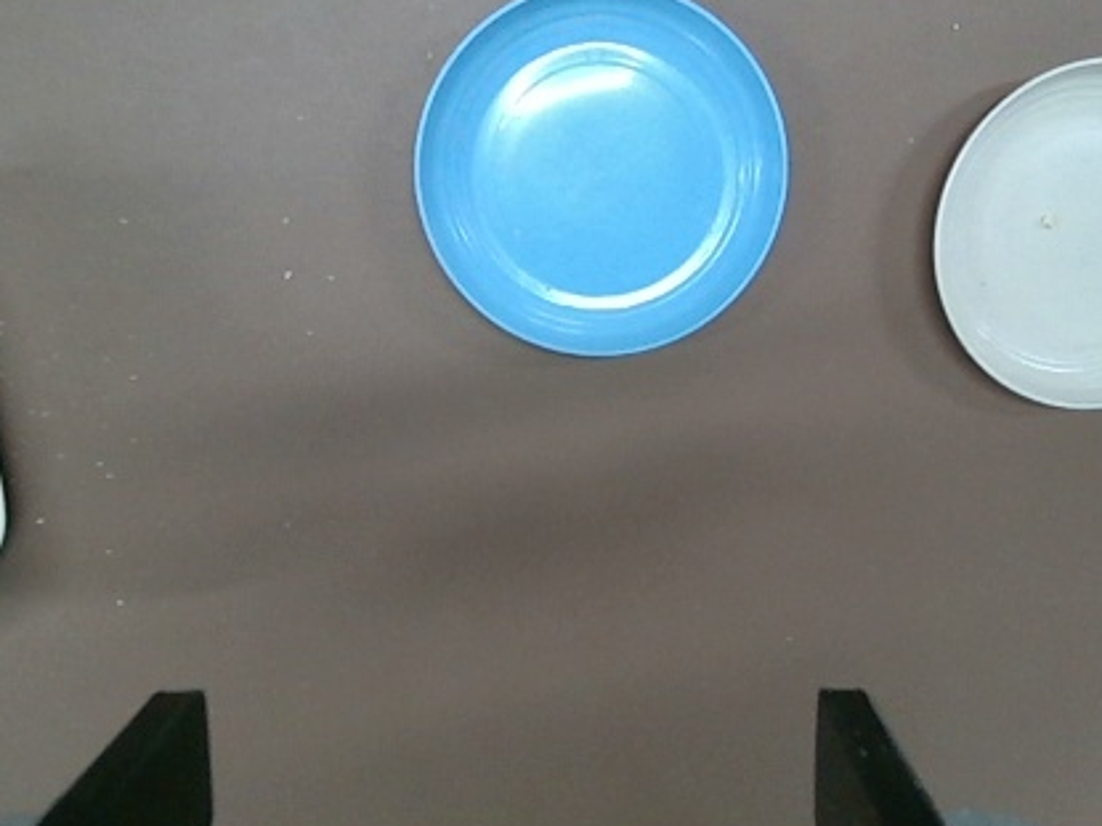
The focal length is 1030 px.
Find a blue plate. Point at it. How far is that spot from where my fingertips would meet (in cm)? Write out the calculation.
Where the fingertips would meet: pixel (518, 711), depth ≈ 16.4 cm
Blue plate: pixel (601, 152), depth ≈ 55.9 cm
Ahead = object depth - fingertip depth = 55.9 - 16.4 = 39.5 cm
Right of the fingertips ≈ 2.0 cm
Down from the fingertips ≈ -15.4 cm
Total distance = √(ahead² + right² + down²) = √(39.5² + 2.0² + (-15.4)²) = 42.4 cm
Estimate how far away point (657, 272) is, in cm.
57.1
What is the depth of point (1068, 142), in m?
0.582
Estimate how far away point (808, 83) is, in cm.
57.0
